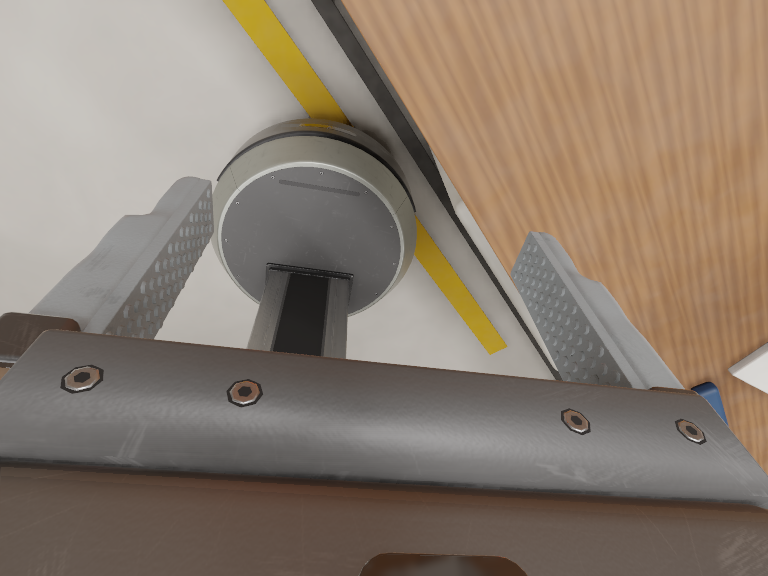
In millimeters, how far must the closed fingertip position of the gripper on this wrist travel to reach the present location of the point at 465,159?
303

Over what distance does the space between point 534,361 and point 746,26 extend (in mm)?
1523

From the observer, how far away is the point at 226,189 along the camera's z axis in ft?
3.296

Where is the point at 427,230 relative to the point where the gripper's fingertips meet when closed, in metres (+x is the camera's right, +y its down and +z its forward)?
(0.144, -0.165, 1.207)

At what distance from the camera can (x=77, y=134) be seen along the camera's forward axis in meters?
1.134

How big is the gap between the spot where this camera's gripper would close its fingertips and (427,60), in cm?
28.2

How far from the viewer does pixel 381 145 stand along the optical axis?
3.691 feet

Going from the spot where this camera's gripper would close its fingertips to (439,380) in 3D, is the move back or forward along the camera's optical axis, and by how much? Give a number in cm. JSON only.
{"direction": "back", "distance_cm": 8.4}

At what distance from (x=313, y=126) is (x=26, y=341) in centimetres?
104.0

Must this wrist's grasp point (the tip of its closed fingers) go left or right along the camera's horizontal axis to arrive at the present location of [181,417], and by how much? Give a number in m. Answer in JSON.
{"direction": "left", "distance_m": 0.022}

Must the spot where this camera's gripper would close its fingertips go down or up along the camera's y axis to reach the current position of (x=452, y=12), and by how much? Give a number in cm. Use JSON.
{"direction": "up", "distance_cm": 20.6}

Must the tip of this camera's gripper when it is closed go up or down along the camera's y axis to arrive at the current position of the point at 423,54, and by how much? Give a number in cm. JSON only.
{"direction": "up", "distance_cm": 18.2}

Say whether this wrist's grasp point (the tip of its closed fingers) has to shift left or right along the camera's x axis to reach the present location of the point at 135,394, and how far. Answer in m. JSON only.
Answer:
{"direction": "left", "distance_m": 0.029}

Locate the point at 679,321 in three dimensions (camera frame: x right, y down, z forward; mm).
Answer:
(400, 45, 570)

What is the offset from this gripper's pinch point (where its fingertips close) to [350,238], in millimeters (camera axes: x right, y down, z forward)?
(-82, -106, 920)

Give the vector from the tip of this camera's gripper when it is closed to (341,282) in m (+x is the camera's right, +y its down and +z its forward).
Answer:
(-0.109, 0.006, 0.964)

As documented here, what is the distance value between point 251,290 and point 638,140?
0.974m

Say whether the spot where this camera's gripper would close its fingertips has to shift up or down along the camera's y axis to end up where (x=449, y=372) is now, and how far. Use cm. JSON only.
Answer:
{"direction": "down", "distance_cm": 3.4}

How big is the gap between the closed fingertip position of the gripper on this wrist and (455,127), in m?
0.293

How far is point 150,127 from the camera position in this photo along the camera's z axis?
1131mm
